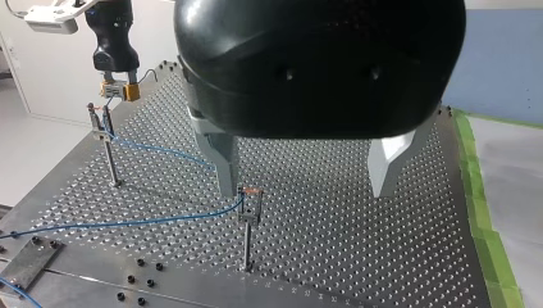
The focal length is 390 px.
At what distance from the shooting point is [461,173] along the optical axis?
83.8 centimetres

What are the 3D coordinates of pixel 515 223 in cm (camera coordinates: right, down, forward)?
(45.0, 10.8, 73.3)

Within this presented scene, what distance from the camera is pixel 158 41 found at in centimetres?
161.8

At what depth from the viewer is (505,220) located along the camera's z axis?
739 mm

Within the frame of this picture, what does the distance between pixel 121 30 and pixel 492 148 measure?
837mm

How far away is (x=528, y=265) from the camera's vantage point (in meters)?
0.661

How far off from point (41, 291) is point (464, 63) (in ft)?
4.095

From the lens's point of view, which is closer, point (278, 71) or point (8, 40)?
point (278, 71)

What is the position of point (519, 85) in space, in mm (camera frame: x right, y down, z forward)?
(741, -245, 1188)

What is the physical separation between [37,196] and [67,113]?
1451mm

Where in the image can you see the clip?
(249, 208)

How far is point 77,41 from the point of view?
5.559 ft

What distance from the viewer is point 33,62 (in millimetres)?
1801

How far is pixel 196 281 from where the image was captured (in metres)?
0.583

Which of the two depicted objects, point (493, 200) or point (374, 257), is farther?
point (493, 200)

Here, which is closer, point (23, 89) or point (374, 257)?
point (374, 257)

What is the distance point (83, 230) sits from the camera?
25.17 inches

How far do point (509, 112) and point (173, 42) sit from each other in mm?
1248
